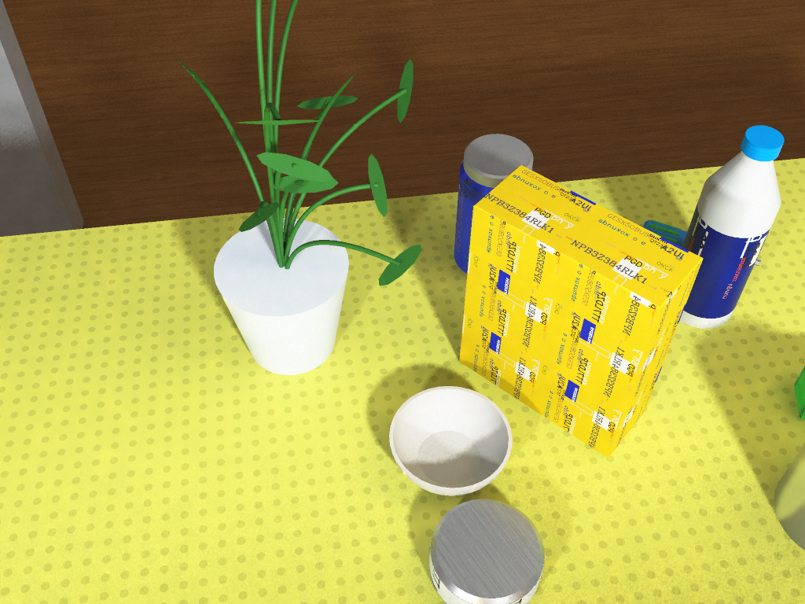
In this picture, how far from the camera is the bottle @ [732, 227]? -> 739 mm.
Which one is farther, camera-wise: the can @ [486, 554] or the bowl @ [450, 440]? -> The bowl.
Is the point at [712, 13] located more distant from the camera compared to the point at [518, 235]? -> Yes.
